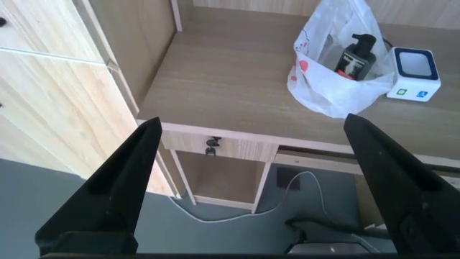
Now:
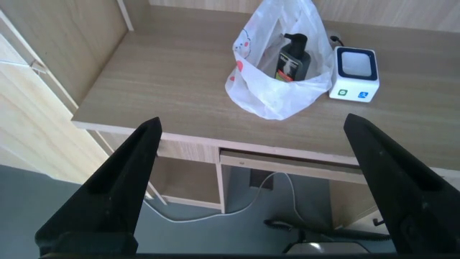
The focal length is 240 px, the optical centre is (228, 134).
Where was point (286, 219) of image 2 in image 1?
[316, 219]
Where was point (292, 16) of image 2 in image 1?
[342, 17]
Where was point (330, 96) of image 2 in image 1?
[388, 95]
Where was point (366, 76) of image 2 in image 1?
[427, 76]
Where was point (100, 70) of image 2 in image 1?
[154, 69]
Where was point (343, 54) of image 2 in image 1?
[401, 54]
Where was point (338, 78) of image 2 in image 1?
[399, 77]
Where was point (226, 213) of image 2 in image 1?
[255, 213]
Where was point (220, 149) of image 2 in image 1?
[279, 147]
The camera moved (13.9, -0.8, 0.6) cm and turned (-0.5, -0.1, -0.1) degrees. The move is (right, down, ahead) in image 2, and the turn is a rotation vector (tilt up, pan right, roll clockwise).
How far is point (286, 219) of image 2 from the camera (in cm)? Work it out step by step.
Match in image 1: (316, 219)
Lens distortion: small
Corrected for the turn = (316, 219) rotated by (0.5, 0.1, 0.1) degrees = (316, 217)
Parallax in x = 316 - 286 = 30 px
Pixels from centre = 316 - 228 = 88 px
Depth = (focal length * move right - pixels from centre * move ahead) / parallax = (240 * 13.9 - 88 * 0.6) / 30 = (3336 - 52.8) / 30 = 3283.2 / 30 = 109.4 cm
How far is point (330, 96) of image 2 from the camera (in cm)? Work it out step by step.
Match in image 1: (388, 95)
Lens distortion: small
Corrected for the turn = (388, 95) rotated by (0.5, 0.1, 0.1) degrees = (389, 93)
Parallax in x = 389 - 330 = 59 px
Pixels from centre = 389 - 228 = 161 px
Depth = (focal length * move right - pixels from centre * move ahead) / parallax = (240 * 13.9 - 161 * 0.6) / 59 = (3336 - 96.6) / 59 = 3239.4 / 59 = 54.9 cm
